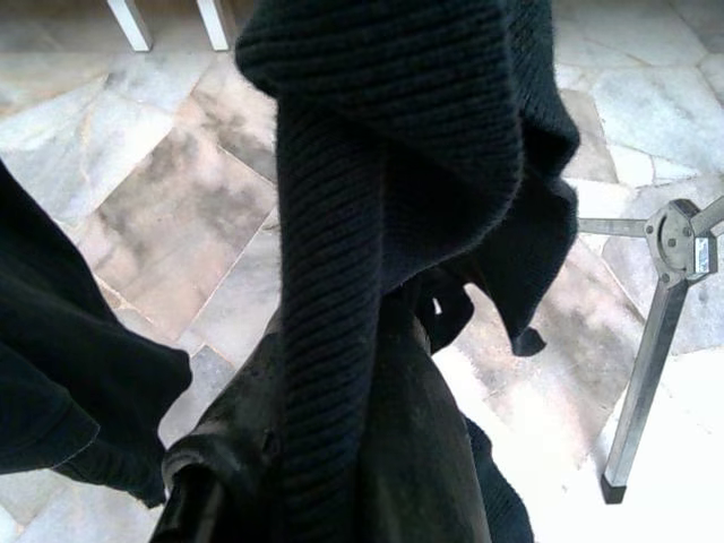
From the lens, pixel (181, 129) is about 38.8 inches away.
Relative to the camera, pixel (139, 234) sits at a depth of 33.9 inches.
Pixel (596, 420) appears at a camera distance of 26.3 inches.
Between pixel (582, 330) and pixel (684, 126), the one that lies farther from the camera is pixel (684, 126).
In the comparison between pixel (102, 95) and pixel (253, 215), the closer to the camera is pixel (253, 215).
